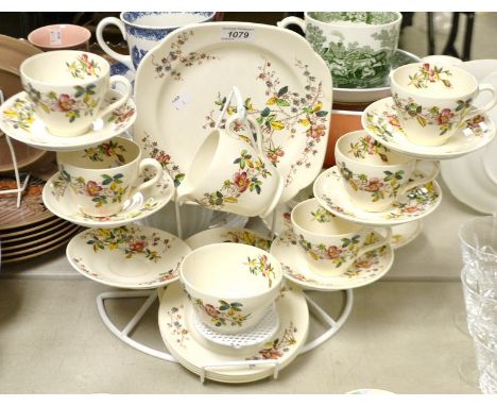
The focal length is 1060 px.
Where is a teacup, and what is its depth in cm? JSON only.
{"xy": [353, 44], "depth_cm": 123.2}
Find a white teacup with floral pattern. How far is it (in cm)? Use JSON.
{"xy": [70, 89], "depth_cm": 105.4}
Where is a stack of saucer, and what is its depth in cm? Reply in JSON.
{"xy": [233, 315], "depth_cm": 110.6}
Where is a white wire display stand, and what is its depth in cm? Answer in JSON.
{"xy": [156, 292], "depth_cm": 125.0}
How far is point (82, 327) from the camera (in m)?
1.239
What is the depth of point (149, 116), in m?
1.197
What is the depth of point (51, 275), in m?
1.309
